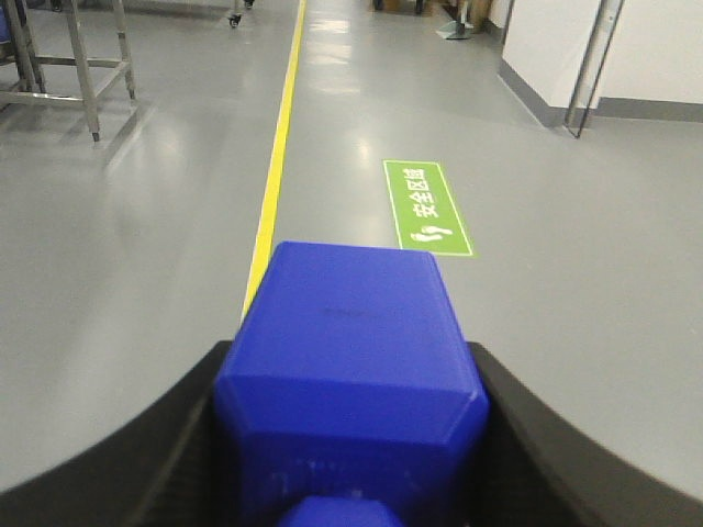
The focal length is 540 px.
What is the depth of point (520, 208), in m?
2.27
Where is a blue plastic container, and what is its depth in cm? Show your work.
Position in the image: (349, 394)
Endpoints: (215, 383), (480, 384)
Size in pixels = sqrt((480 - 215)^2 + (384 - 383)^2) = 265 px
Actual size: about 4.5 cm
Distance = focal length * actual size / size in pixels = 540 * 4.5 / 265 = 9.2 cm
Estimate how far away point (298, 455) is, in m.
0.09
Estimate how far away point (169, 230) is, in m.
1.93
